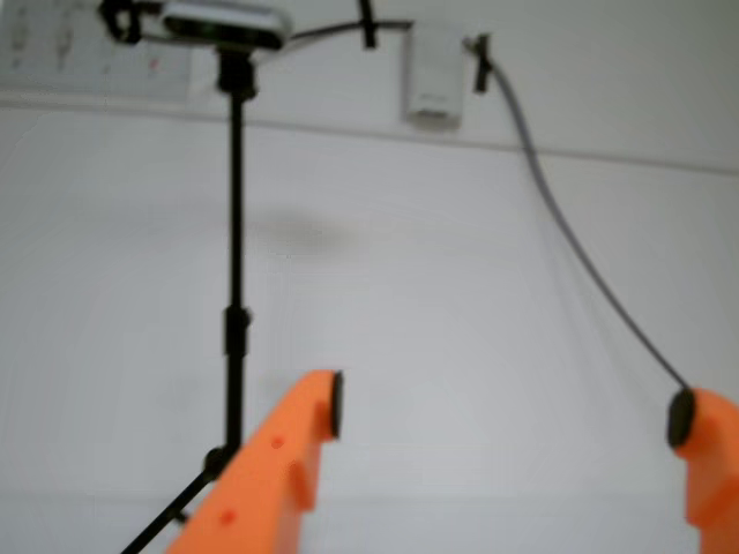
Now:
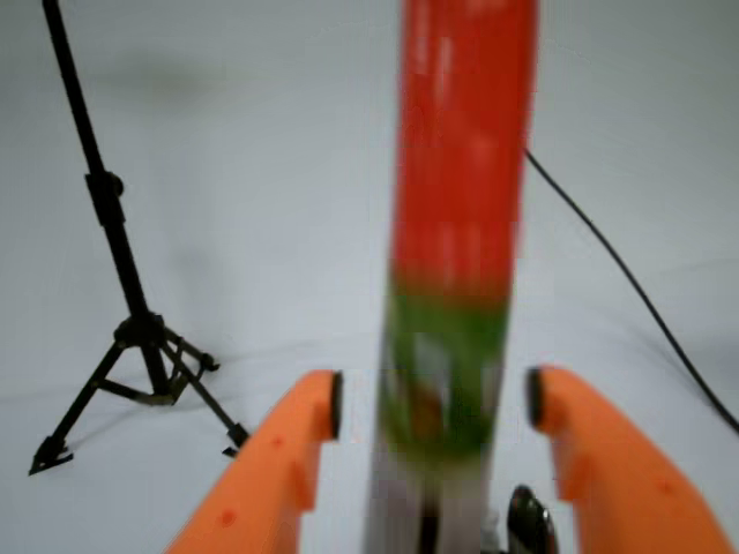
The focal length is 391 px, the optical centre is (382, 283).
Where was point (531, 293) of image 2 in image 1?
[638, 492]
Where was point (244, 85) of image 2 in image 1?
[367, 240]
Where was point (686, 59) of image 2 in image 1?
out of view
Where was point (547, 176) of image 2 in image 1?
[658, 360]
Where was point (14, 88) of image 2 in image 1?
[173, 217]
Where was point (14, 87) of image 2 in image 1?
[174, 216]
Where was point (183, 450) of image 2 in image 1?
out of view
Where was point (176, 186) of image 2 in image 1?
[285, 319]
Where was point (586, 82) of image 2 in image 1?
[696, 272]
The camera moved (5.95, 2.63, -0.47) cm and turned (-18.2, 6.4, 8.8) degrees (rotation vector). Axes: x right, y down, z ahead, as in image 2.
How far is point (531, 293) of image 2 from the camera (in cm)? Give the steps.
In image 1: (638, 492)
Lens distortion: small
With the camera's turn undone = (638, 492) rotated by (18.2, -6.4, -8.8) degrees = (576, 313)
Shift in x = 576 - 531 = 45 px
Pixels from centre = 576 - 382 = 194 px
Depth = (focal length · move right - pixels from centre · move ahead) / shift = (391 · 5.95 - 194 · (-0.47)) / 45 = (2326.45 - (-91.18)) / 45 = 2417.63 / 45 = 53.7 cm
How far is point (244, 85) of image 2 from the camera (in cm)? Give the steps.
In image 1: (367, 240)
Lens distortion: small
With the camera's turn undone = (367, 240) rotated by (18.2, -6.4, -8.8) degrees = (302, 111)
Shift in x = 302 - 244 = 58 px
Pixels from centre = 302 - 382 = -80 px
Depth = (focal length · move right - pixels from centre · move ahead) / shift = (391 · 5.95 - (-80) · (-0.47)) / 58 = (2326.45 - 37.6) / 58 = 2288.85 / 58 = 39.5 cm
